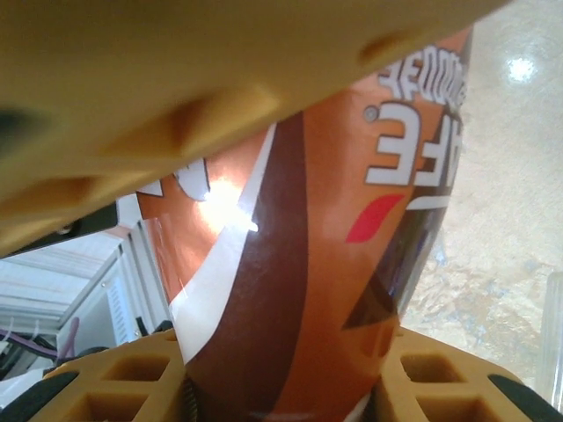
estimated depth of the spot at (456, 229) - 297 millimeters
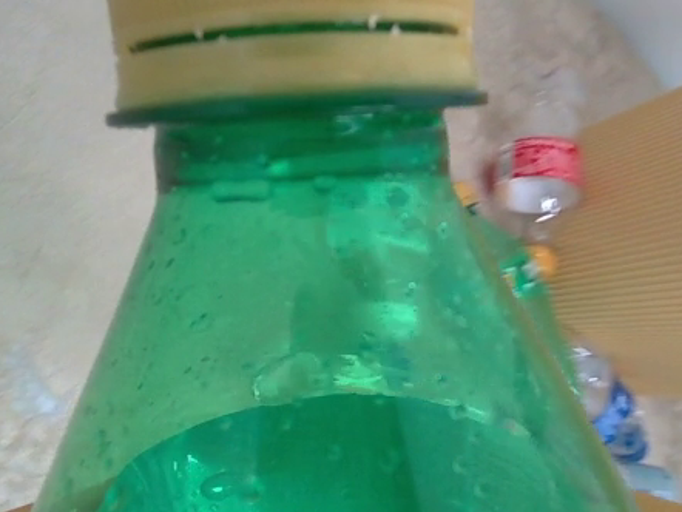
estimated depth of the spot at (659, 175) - 403 millimeters
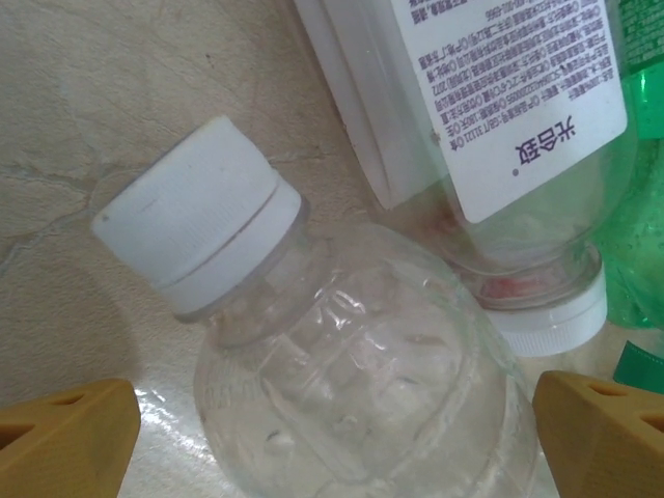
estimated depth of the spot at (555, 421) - 85 millimeters
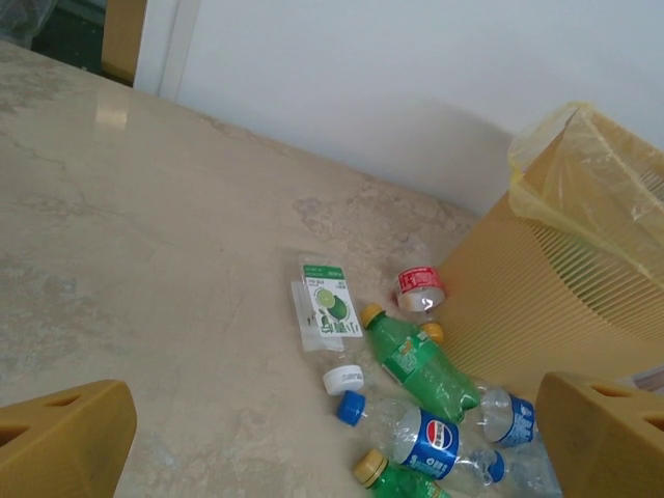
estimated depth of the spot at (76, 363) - 331 millimeters
